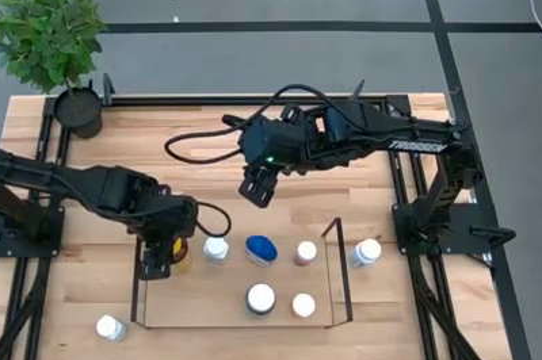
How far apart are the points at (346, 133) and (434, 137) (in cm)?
14.5
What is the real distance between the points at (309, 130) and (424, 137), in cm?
16.1
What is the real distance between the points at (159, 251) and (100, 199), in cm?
20.2
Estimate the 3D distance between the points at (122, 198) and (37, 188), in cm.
12.9
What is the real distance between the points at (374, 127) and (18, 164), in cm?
50.8
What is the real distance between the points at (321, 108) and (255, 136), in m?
0.10
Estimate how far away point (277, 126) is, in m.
0.57
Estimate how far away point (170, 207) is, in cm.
66.0
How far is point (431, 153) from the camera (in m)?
0.62
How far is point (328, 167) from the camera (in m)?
0.62
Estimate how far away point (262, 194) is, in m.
0.69
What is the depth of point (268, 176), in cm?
70.7
